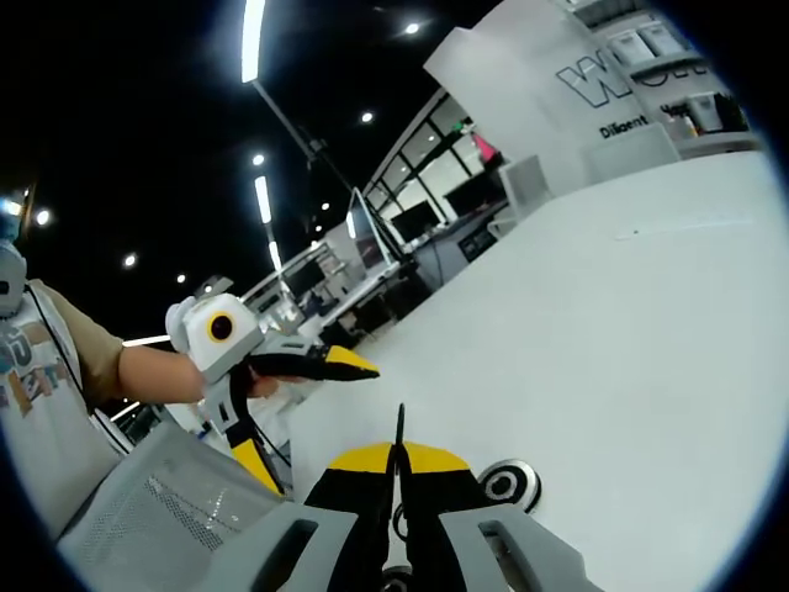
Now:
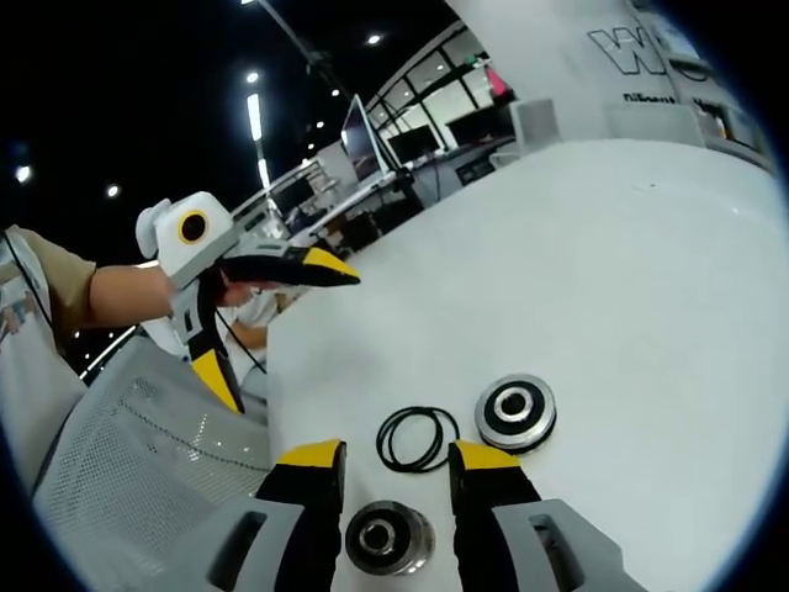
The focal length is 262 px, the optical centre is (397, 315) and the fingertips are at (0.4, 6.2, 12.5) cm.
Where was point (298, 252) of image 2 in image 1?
[321, 350]
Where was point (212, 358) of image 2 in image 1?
[251, 447]
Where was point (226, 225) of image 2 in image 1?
[251, 325]
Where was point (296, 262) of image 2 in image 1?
[319, 360]
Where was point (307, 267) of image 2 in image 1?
[330, 364]
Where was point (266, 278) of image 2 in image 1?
[293, 373]
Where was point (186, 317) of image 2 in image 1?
[221, 408]
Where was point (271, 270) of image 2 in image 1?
[297, 367]
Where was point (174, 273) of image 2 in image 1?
[206, 368]
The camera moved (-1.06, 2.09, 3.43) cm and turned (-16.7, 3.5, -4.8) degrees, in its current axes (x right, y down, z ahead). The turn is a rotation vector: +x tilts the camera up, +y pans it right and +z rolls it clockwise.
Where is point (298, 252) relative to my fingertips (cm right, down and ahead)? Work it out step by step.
Same point in image 1: (321, 350)
Lens distortion: too large to triangulate
Depth ≈ 20.1 cm
Right of the camera ≈ -8.1 cm
Down from the camera ≈ -5.2 cm
From the fingertips = (right, down, depth) - fingertips = (-8.1, -5.2, 20.1) - (0.4, 6.2, 12.5) = (-8.5, -11.4, 7.6) cm
Between the fingers? no
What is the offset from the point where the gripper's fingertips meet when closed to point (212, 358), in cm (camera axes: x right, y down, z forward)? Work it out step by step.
Same point in image 1: (251, 447)
Lens distortion: too large to triangulate
Depth ≈ 13.7 cm
Right of the camera ≈ -11.9 cm
Down from the camera ≈ 2.7 cm
From the fingertips = (right, down, depth) - fingertips = (-11.9, 2.7, 13.7) - (0.4, 6.2, 12.5) = (-12.3, -3.5, 1.2) cm
Between the fingers? no
